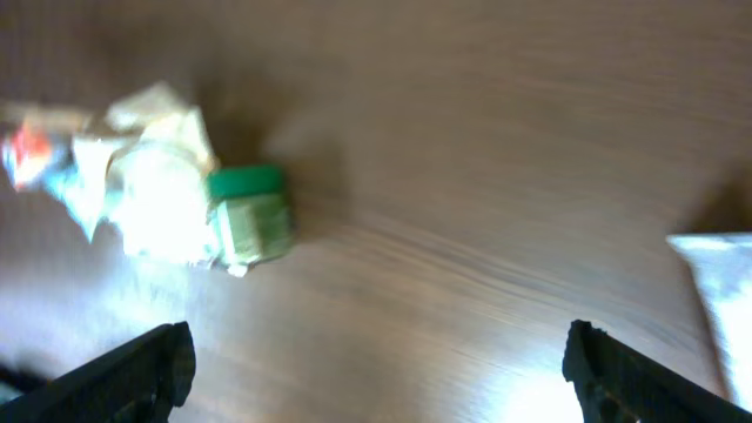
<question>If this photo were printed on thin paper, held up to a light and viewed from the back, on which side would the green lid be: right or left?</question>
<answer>Right</answer>
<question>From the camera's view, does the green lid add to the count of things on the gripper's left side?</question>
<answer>Yes</answer>
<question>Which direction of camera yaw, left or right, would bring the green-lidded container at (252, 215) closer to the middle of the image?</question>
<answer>Left</answer>
